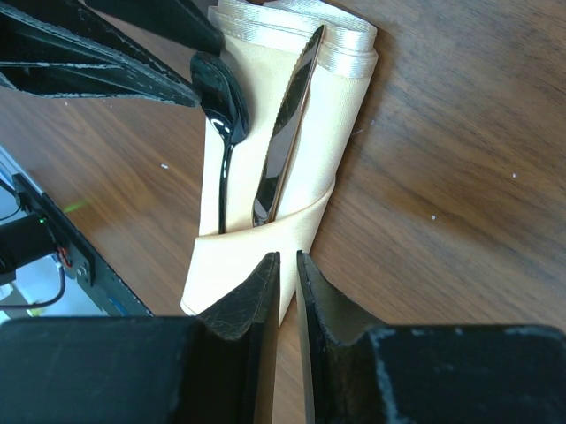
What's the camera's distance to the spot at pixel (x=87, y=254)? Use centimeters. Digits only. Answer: 46.4
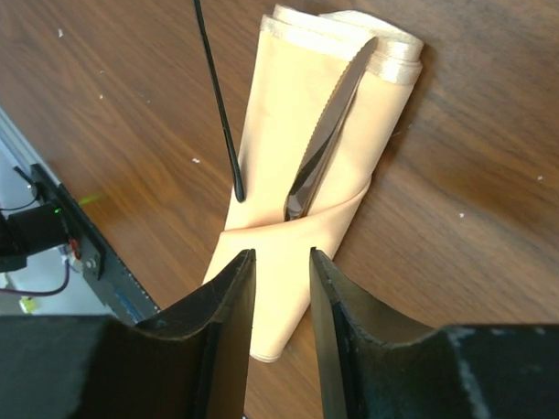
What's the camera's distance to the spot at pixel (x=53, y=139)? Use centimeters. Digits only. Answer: 49.1
